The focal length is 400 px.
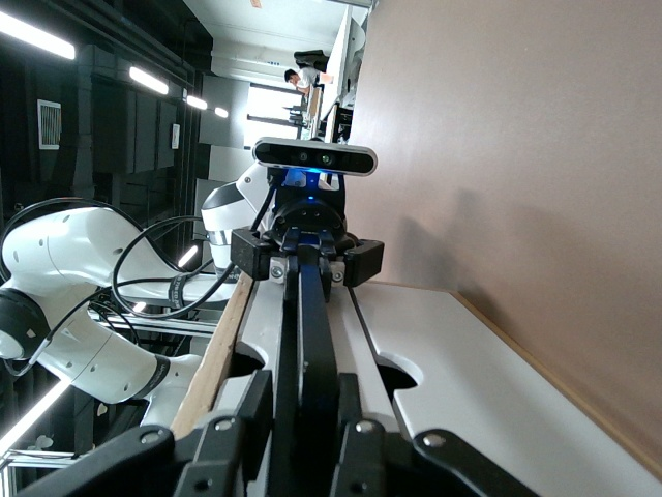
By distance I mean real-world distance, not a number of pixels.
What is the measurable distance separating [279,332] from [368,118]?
90.0 cm

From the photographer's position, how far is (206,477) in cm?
9.0

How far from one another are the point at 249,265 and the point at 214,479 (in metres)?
0.223

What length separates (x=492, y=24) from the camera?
39.1cm

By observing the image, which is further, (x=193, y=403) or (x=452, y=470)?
(x=193, y=403)

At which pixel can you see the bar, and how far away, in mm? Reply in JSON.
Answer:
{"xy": [310, 322], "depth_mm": 181}

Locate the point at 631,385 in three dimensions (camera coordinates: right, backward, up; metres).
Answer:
(0.145, -0.193, -0.066)

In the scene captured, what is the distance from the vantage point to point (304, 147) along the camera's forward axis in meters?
0.342

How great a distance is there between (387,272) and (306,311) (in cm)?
49.1

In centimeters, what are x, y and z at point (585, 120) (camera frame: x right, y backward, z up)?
(15.7, -24.7, 8.1)

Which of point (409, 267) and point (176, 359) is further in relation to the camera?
point (176, 359)

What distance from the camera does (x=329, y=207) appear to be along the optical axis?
348mm

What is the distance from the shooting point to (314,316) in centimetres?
18.9

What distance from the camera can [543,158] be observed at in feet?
0.939

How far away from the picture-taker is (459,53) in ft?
1.536

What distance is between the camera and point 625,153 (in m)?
0.214

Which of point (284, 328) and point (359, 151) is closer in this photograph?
point (284, 328)

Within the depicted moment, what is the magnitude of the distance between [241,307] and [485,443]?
0.171 metres
